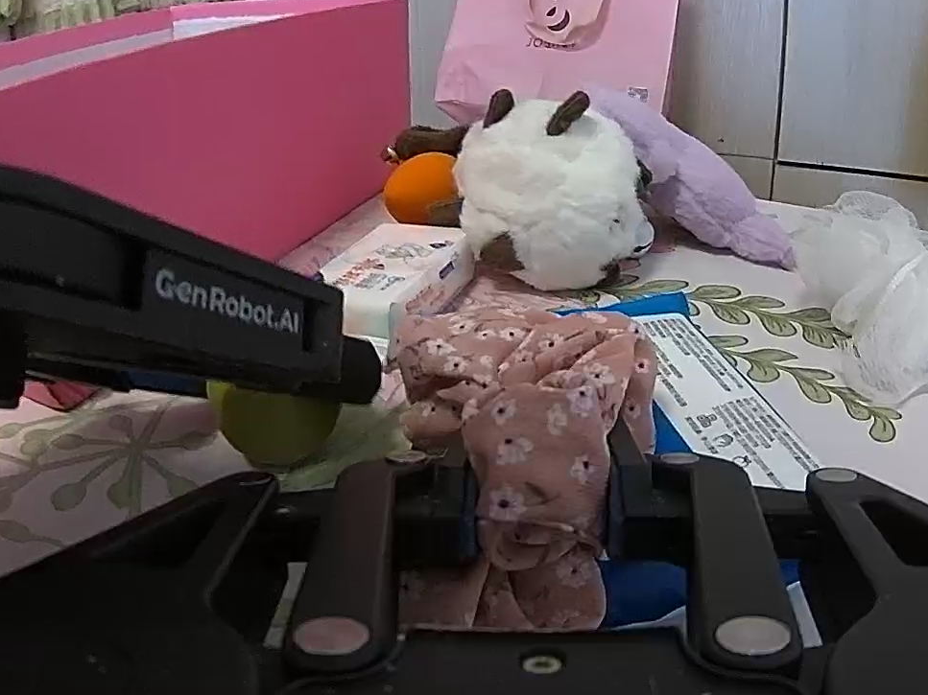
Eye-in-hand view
How wide does the hand have to open to take the white plush at column 559, row 192? (Unit: cm) Around 7.0 centimetres
Is the pink tote at column 548, row 19 or is the orange ball at column 419, row 183 the farther one from the camera? The pink tote
Depth check: which is nearer the camera, the white plush at column 559, row 192 or the green soft ball at column 275, row 429? The green soft ball
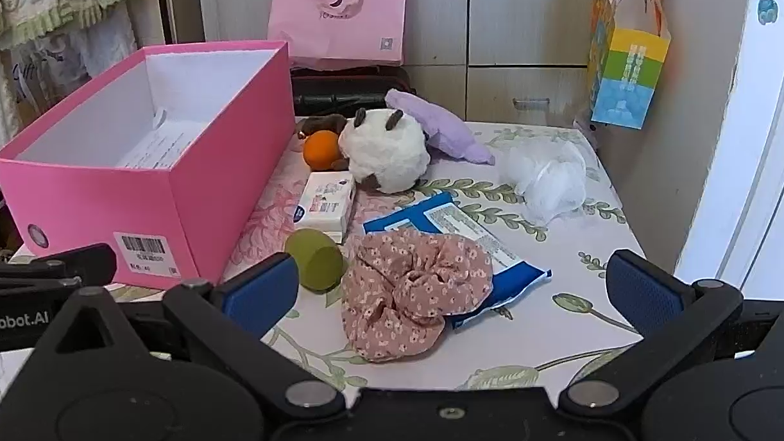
Is the green soft ball at column 317, row 255 or is the orange ball at column 321, row 148 the farther one from the camera? The orange ball
Depth check: which is nearer the camera, the pink tote or the white plush at column 395, row 154? The white plush
